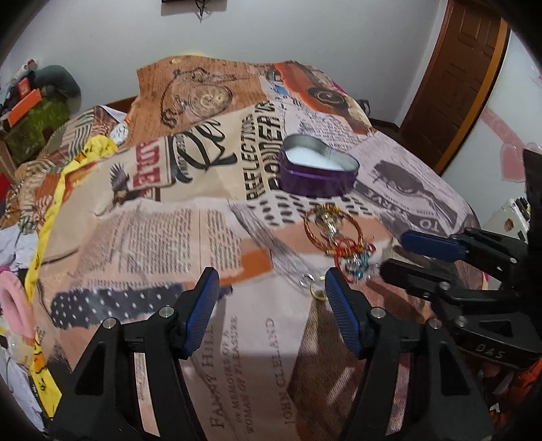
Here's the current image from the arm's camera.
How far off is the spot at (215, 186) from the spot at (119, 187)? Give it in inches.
Approximately 5.4 in.
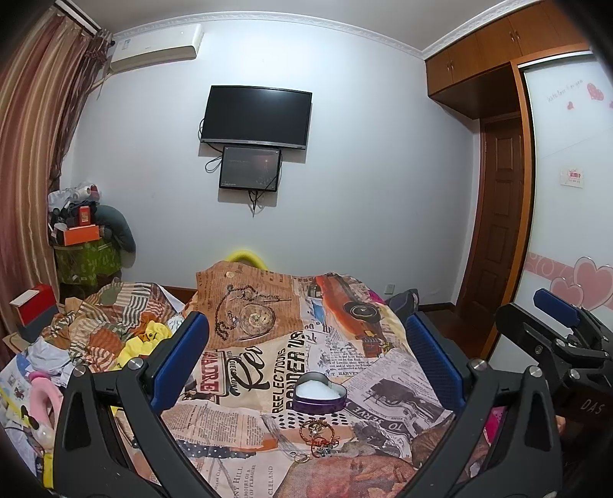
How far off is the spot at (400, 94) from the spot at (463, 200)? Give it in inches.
Approximately 46.4 in.
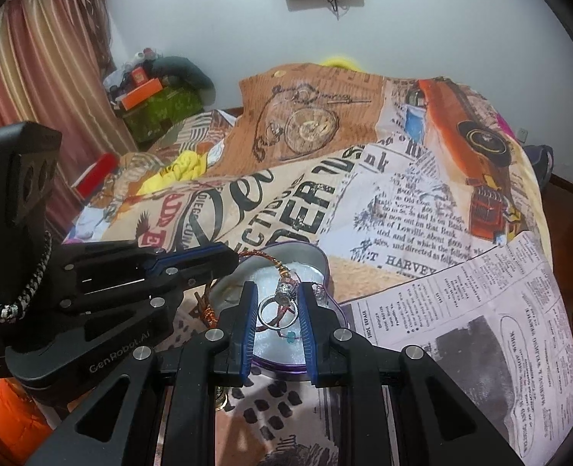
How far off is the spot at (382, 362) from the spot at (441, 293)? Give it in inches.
Approximately 5.2 in.
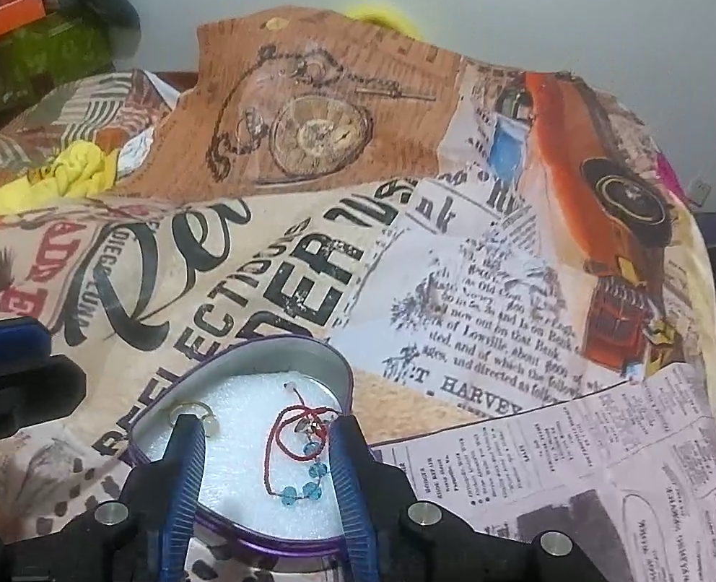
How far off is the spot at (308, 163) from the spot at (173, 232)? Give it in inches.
Approximately 9.9 in.
